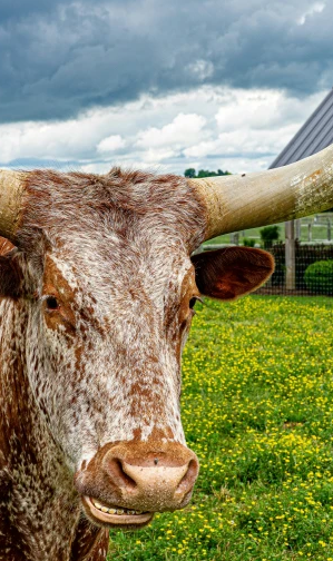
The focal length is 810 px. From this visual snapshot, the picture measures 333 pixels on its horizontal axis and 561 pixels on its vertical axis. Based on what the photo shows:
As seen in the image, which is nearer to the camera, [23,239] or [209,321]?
[23,239]

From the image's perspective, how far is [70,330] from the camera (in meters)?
2.66

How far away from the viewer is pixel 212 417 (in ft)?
25.7

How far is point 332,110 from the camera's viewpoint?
24.9 meters

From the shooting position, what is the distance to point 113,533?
584 cm

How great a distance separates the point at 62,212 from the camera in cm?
285

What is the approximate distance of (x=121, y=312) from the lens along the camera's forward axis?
8.38 ft

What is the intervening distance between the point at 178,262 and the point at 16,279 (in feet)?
2.22

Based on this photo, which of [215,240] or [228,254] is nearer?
[228,254]

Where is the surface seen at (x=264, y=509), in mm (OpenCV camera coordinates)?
(715, 1671, 5880)

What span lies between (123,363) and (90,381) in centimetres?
15

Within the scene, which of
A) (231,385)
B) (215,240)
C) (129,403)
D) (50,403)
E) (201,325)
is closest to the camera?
(129,403)

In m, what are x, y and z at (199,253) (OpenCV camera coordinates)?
(0.14, -0.11, 3.34)

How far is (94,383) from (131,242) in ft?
1.64

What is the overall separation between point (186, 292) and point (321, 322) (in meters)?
11.5

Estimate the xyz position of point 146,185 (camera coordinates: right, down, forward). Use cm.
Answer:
(-7, -36, 301)

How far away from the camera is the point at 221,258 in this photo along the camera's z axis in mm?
3380

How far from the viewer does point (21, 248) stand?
2959 mm

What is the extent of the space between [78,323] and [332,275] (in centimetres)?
1792

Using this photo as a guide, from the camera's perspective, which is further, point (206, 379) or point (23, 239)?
point (206, 379)

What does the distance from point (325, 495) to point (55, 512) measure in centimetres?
335

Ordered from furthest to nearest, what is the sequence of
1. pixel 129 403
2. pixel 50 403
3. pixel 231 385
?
pixel 231 385, pixel 50 403, pixel 129 403

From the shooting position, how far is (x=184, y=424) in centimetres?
755
